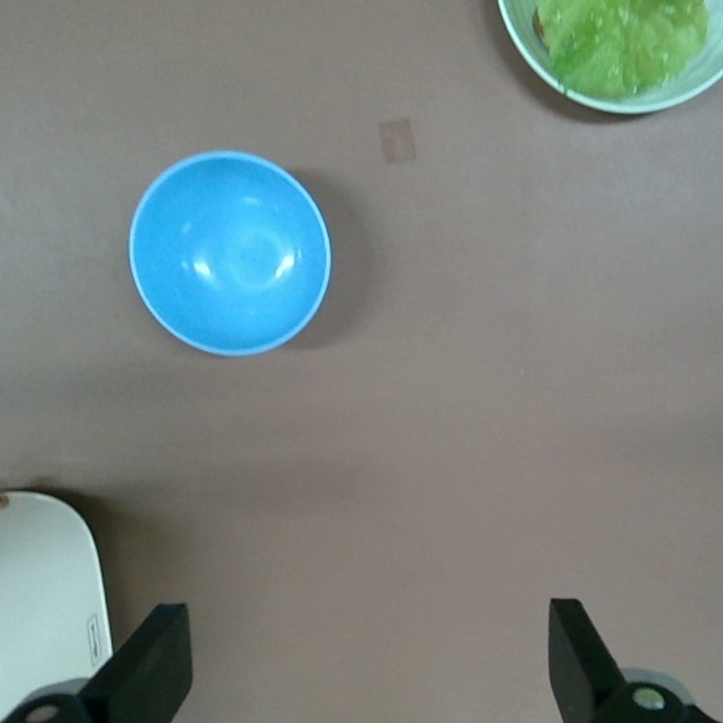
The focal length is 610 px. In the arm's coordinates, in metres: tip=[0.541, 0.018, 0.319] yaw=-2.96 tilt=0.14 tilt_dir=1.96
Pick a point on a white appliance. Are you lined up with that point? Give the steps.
White appliance: pixel (7, 620)
Where the gripper would land: (385, 369)
Error right in the picture ≈ -0.246 m
Error up in the picture ≈ -0.133 m
Picture right, in the arm's axes = (cos(yaw), sin(yaw)) = (cos(-2.96), sin(-2.96)) = (-0.984, -0.181)
Picture up, in the arm's axes = (-sin(yaw), cos(yaw)) = (0.181, -0.984)
Move = error right × picture right + error up × picture up = -0.246 × (-0.984, -0.181) + (-0.133) × (0.181, -0.984) = (0.218, 0.175) m
New position = tip + move = (0.541, 0.018) + (0.218, 0.175) = (0.759, 0.193) m
Distance to move = √(0.218² + 0.175²) = 0.280 m
Lined up (within 0.02 m)? 0.280 ≥ 0.02, so no
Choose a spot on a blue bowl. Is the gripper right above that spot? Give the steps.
Blue bowl: pixel (229, 239)
Where the gripper would land: (385, 369)
Error right in the picture ≈ -0.113 m
Error up in the picture ≈ 0.103 m
Picture right, in the arm's axes = (cos(yaw), sin(yaw)) = (cos(-2.96), sin(-2.96)) = (-0.984, -0.181)
Picture up, in the arm's axes = (-sin(yaw), cos(yaw)) = (0.181, -0.984)
Move = error right × picture right + error up × picture up = -0.113 × (-0.984, -0.181) + 0.103 × (0.181, -0.984) = (0.130, -0.081) m
New position = tip + move = (0.541, 0.018) + (0.130, -0.081) = (0.671, -0.063) m
Distance to move = √(0.130² + (-0.081)²) = 0.153 m
Lined up (within 0.02 m)? 0.153 ≥ 0.02, so no
